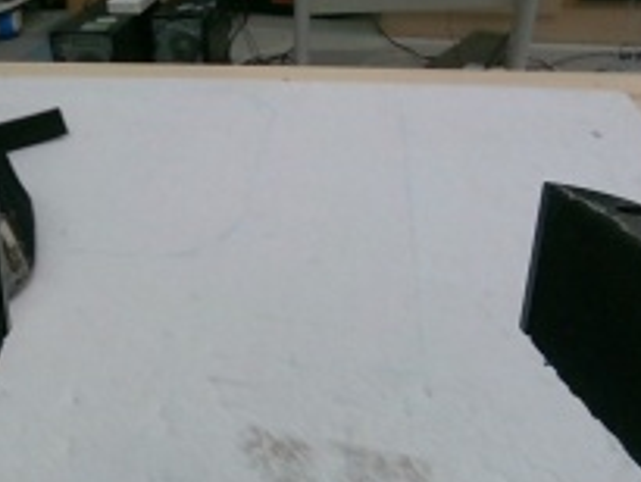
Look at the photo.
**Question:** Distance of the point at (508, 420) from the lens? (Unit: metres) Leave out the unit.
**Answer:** 0.210

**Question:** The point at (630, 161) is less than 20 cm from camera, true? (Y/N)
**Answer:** N

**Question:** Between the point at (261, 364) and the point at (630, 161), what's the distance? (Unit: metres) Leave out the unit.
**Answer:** 0.220

